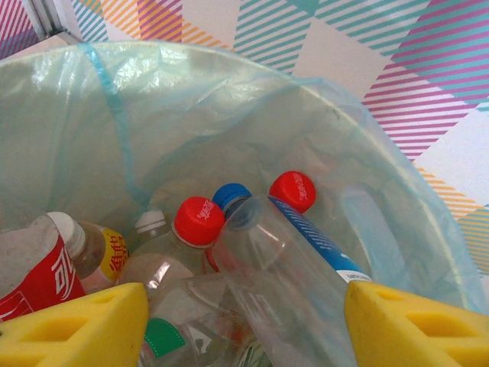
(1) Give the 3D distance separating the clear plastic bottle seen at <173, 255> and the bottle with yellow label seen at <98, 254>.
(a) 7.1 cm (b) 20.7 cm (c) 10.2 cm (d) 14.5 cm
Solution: a
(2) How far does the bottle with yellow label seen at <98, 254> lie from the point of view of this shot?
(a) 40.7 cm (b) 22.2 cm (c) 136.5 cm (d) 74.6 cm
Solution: b
